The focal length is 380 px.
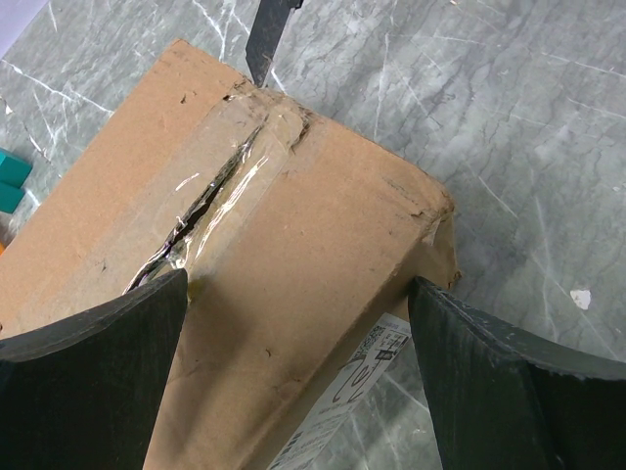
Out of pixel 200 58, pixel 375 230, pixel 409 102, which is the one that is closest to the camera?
pixel 375 230

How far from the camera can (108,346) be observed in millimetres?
92

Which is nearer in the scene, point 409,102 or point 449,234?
point 449,234

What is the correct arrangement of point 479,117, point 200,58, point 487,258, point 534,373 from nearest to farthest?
point 534,373, point 200,58, point 487,258, point 479,117

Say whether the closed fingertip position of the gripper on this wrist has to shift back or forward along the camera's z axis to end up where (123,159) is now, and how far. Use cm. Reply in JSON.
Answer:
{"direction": "forward", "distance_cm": 3.1}

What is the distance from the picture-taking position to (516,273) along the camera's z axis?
0.196 m

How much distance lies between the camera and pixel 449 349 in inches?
4.07

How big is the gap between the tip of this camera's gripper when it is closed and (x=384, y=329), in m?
0.039

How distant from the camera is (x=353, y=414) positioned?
0.672ft

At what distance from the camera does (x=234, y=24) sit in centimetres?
33.3

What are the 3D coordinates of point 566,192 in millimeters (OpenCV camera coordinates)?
(134, -24, 199)

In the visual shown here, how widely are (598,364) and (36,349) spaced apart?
4.17 inches

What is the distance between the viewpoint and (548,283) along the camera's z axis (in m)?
0.190

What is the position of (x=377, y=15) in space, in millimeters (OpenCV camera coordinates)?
(48, -163, 279)

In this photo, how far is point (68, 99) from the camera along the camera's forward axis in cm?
39.5

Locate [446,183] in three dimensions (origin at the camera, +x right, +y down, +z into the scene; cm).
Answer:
(7.9, -3.2, 22.3)

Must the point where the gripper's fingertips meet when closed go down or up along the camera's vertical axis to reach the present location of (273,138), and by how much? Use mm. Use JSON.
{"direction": "up", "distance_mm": 57}

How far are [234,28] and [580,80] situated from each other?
0.266 metres

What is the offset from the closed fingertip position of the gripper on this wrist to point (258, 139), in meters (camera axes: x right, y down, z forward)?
(-0.016, -0.058, 0.007)

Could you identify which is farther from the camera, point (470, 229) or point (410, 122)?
point (410, 122)

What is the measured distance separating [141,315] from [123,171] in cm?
9.4

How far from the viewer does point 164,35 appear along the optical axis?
36.6cm

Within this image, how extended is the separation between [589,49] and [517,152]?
0.073 metres

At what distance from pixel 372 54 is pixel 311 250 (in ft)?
0.644

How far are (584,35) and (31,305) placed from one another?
0.325m

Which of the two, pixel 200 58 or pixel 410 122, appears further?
pixel 410 122

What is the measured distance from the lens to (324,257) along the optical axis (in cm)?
13.1
